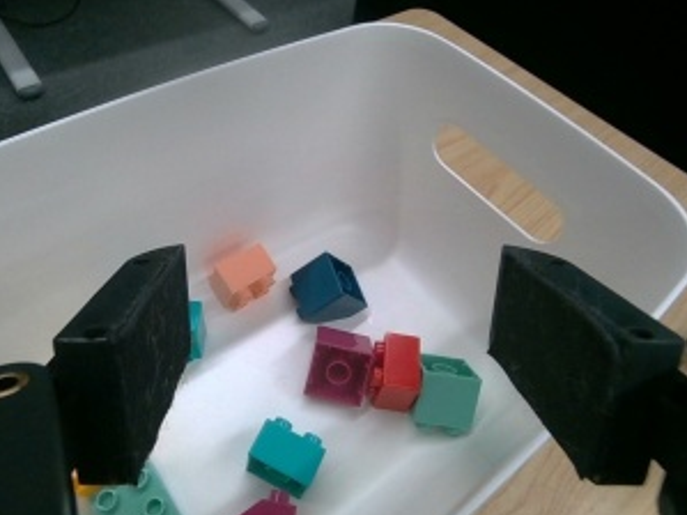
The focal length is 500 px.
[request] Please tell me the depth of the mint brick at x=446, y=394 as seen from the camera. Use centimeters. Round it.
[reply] 27 cm
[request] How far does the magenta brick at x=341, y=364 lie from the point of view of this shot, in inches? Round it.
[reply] 11 in
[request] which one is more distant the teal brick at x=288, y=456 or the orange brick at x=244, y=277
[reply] The orange brick
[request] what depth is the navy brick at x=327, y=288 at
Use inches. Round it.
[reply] 11 in
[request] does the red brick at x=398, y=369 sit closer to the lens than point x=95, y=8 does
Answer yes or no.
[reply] Yes
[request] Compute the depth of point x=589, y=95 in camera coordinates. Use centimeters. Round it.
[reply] 92 cm
